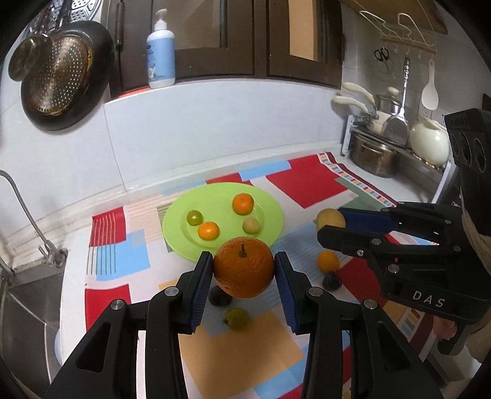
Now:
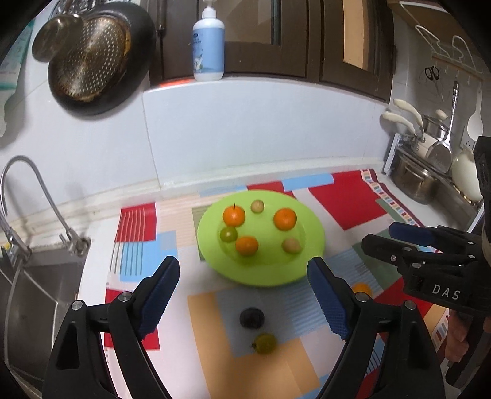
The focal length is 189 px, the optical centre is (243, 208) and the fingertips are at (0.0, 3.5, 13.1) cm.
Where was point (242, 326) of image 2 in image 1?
[211, 304]
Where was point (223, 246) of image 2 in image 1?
[187, 236]
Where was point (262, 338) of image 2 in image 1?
[232, 313]
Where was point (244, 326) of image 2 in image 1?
[213, 304]
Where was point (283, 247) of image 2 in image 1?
[243, 228]
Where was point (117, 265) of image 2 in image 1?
[93, 267]
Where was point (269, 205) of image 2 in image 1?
[227, 194]
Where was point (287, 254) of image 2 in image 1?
[248, 234]
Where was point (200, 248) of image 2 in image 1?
[166, 240]
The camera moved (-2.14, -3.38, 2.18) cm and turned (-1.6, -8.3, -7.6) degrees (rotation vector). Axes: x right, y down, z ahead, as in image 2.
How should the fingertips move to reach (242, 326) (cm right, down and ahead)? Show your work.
Match in image 1: (211, 304)
Lens distortion: too large to triangulate
Depth by eye ~ 19.6 cm
Right of the camera ~ -0.1 cm
Down from the camera ~ 14.2 cm
From the fingertips = (right, down, depth) - fingertips = (-0.1, 14.2, 19.6) - (0.0, 3.5, 13.1) = (-0.1, 10.7, 6.5) cm
Between the fingers? no
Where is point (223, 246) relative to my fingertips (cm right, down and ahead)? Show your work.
Match in image 1: (187, 236)
Lens distortion: small
Corrected for the turn = (187, 236) rotated by (1.6, 8.3, 7.6) degrees = (213, 224)
Shift in y = 224 - 246 = -22 px
Pixels from centre = 224 - 208 = 16 px
Depth = (focal length * move down - pixels from centre * move ahead) / shift = (189 * (-3.38) - 16 * 2.18) / (-22) = (-638.82 - 34.88) / (-22) = -673.7 / (-22) = 30.6 cm
Right of the camera ~ -3.3 cm
Down from the camera ~ 6.4 cm
From the fingertips = (right, down, depth) - fingertips = (-3.3, 6.4, 30.6) - (0.0, 3.5, 13.1) = (-3.3, 2.9, 17.5) cm
Between the fingers? no
